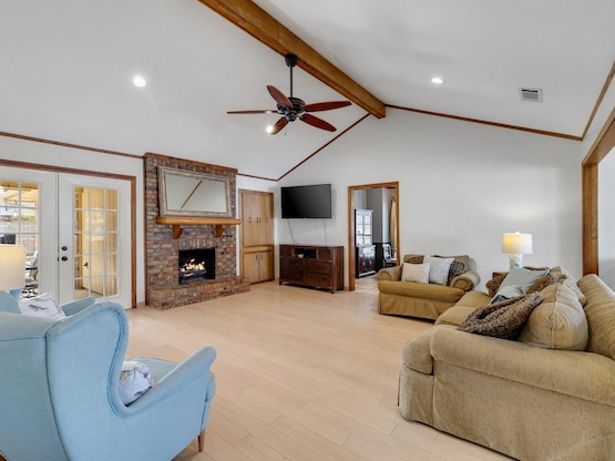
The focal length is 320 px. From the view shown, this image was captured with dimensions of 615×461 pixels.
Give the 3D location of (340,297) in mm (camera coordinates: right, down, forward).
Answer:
(612, 1240, 5889)

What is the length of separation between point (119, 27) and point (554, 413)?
447cm

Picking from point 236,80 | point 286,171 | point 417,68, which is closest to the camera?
point 417,68

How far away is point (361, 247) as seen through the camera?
26.5 feet

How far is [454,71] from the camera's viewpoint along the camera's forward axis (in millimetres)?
3276

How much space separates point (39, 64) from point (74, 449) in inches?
148

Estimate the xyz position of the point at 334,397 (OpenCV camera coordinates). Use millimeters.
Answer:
(205, 1288, 2462)

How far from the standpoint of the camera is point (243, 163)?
21.4 feet

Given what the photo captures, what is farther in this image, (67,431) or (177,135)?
(177,135)

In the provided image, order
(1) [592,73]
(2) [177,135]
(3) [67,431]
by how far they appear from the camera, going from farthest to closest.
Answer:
(2) [177,135] → (1) [592,73] → (3) [67,431]

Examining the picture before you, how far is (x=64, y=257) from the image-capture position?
4450 millimetres

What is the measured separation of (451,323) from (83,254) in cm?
499

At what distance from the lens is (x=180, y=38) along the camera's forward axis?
3.32m

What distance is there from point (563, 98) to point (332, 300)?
13.5 feet

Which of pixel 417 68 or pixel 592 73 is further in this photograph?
pixel 417 68

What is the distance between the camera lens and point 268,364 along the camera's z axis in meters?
3.06

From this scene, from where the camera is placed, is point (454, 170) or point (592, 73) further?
point (454, 170)

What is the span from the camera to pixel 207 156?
5.92m

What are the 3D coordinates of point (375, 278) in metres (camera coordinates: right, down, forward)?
(1.68, 1.20, 7.96)

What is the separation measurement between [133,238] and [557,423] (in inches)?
216

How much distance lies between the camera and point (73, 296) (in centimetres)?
457

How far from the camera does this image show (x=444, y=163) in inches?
209

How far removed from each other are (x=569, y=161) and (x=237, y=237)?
5770mm
